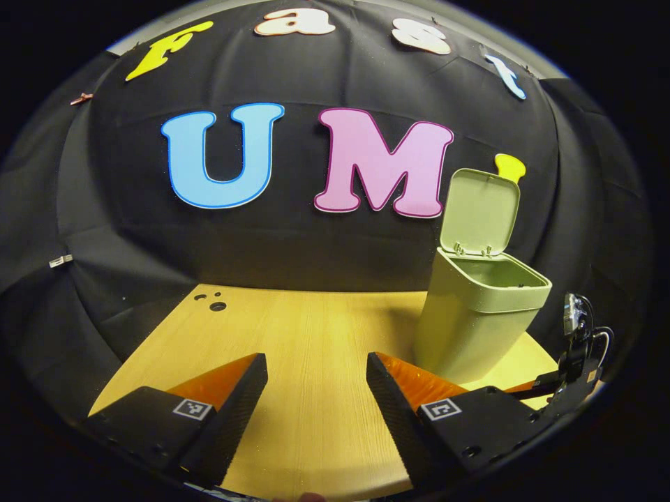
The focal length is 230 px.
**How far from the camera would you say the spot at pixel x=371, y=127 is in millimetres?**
It's 440 mm away.

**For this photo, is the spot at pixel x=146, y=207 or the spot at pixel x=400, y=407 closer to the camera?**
It looks like the spot at pixel x=400, y=407 is nearer.

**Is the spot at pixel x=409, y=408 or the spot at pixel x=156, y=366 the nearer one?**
Going with the spot at pixel x=409, y=408.

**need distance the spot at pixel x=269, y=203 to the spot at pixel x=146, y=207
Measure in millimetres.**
Around 366 mm.

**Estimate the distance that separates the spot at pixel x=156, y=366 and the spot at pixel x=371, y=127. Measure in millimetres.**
It's about 792 mm.

